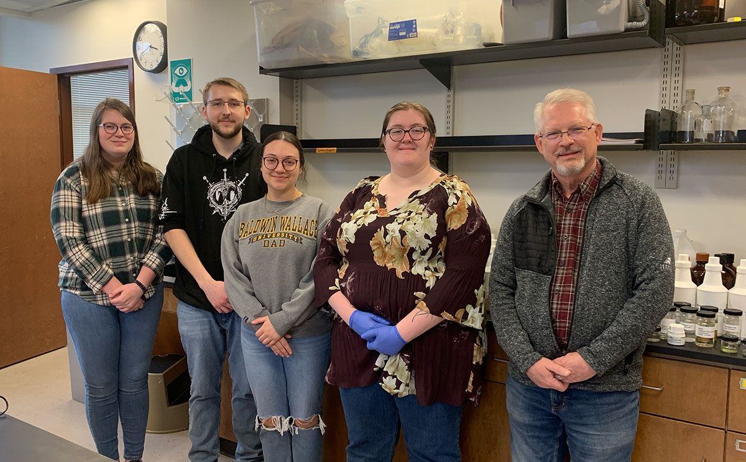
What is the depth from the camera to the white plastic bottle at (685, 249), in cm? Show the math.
Opposite edges: (675, 229), (692, 266)
Actual span across the view ≈ 15.5 cm
Span in the image = √((692 - 675)² + (266 - 229)²) = 41 px
Focal length ≈ 580 px
Distance from the camera = focal length · actual span / span in the image = 580 · 15.5 / 41 = 219.3 cm
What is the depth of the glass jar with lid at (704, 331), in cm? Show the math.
Opposite edges: (706, 309), (705, 347)
Actual span across the view ≈ 11.4 cm
Span in the image = √((706 - 705)² + (347 - 309)²) = 38 px
Distance from the camera = focal length · actual span / span in the image = 580 · 11.4 / 38 = 174.0 cm
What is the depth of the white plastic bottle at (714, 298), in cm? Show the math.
Opposite edges: (721, 265), (717, 332)
Actual span across the view ≈ 22.4 cm
Span in the image = √((721 - 717)² + (332 - 265)²) = 67 px
Distance from the camera = focal length · actual span / span in the image = 580 · 22.4 / 67 = 193.9 cm
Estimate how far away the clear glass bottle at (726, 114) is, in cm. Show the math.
Opposite edges: (722, 86), (727, 143)
Actual span across the view ≈ 20.9 cm
Span in the image = √((727 - 722)² + (143 - 86)²) = 57 px
Distance from the camera = focal length · actual span / span in the image = 580 · 20.9 / 57 = 212.7 cm
